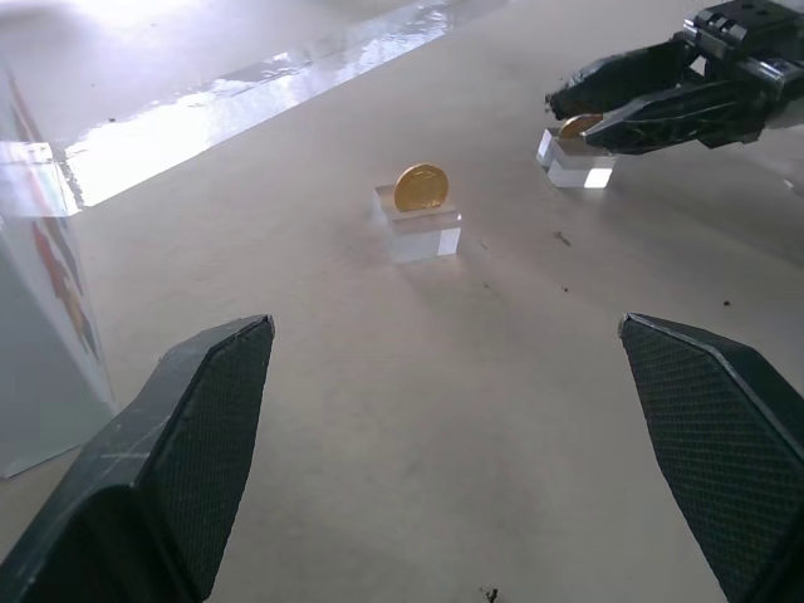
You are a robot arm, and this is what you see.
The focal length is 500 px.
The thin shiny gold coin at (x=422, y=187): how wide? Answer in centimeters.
I'd put it at 2.3cm.
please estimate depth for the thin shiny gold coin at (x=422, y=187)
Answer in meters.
The camera is 0.213m from the thin shiny gold coin at (x=422, y=187).
